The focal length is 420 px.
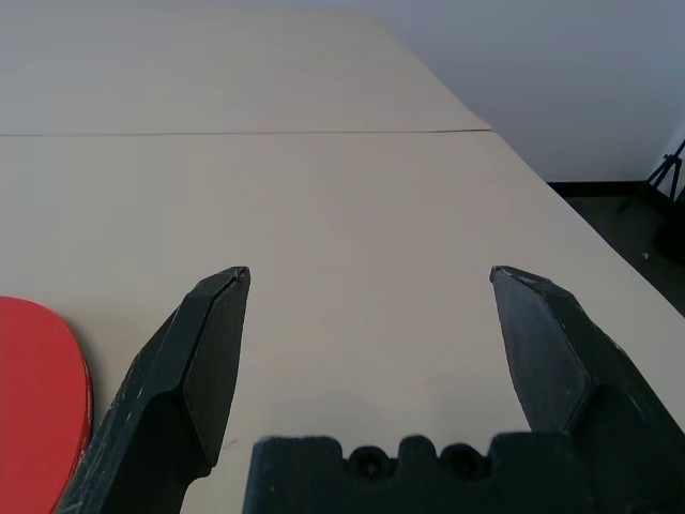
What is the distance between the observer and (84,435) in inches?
6.42

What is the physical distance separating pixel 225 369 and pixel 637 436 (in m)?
0.08

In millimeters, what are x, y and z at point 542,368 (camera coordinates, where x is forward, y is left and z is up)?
(94, -46, -25)

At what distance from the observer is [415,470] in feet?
0.20

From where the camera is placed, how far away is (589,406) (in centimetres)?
7.8

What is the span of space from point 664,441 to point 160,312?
0.21 m

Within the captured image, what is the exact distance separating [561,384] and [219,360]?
0.07 m

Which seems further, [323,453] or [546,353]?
[546,353]

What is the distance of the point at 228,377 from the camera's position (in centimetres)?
10.0

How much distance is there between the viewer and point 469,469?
0.06m

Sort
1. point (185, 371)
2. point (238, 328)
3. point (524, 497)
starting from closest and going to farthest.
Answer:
point (524, 497) < point (185, 371) < point (238, 328)

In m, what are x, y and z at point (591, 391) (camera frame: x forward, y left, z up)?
(0.076, -0.047, -0.025)

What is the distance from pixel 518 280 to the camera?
0.356 feet

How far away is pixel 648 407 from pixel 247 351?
165mm

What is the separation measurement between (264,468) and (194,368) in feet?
0.09

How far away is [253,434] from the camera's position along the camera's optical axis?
17.2cm

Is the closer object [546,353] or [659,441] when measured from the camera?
[659,441]

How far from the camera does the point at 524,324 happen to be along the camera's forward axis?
104mm

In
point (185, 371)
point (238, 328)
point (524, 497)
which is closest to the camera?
point (524, 497)

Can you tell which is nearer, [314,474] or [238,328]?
[314,474]

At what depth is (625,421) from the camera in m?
0.07

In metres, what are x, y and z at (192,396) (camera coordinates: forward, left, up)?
(0.078, 0.027, -0.026)
